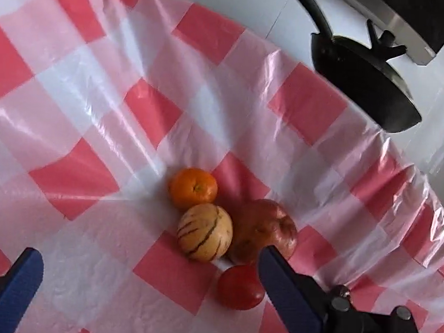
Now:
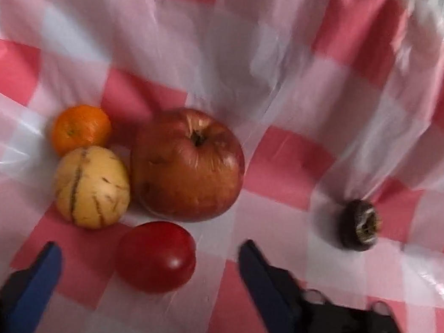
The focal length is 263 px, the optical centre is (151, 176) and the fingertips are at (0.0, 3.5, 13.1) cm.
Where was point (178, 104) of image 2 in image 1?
[262, 194]
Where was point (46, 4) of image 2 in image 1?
[202, 81]
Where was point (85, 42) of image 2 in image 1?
[221, 126]
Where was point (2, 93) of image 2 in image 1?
[145, 131]
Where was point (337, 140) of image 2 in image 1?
[342, 244]
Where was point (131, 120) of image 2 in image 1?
[226, 192]
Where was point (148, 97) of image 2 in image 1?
[243, 182]
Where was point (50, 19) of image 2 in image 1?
[202, 95]
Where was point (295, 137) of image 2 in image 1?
[318, 236]
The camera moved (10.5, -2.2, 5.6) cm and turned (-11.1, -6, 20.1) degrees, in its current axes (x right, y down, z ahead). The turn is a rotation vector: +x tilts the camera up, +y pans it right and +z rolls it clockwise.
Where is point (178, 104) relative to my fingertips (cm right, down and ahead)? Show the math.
Match in image 1: (262, 194)
Lens distortion: too large to triangulate
Depth by eye ≈ 16.7 cm
Right of the camera ≈ 1.8 cm
Down from the camera ≈ -4.7 cm
Offset = (right, down, depth) - fingertips = (1.8, -4.7, 16.7) - (0.0, 3.5, 13.1) = (1.8, -8.2, 3.6) cm
Between the fingers? no
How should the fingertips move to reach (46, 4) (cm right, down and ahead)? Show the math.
Match in image 1: (202, 81)
Lens distortion: too large to triangulate
Depth by eye ≈ 14.5 cm
Right of the camera ≈ -7.4 cm
Down from the camera ≈ -12.1 cm
Offset = (right, down, depth) - fingertips = (-7.4, -12.1, 14.5) - (0.0, 3.5, 13.1) = (-7.4, -15.6, 1.4) cm
Between the fingers? no
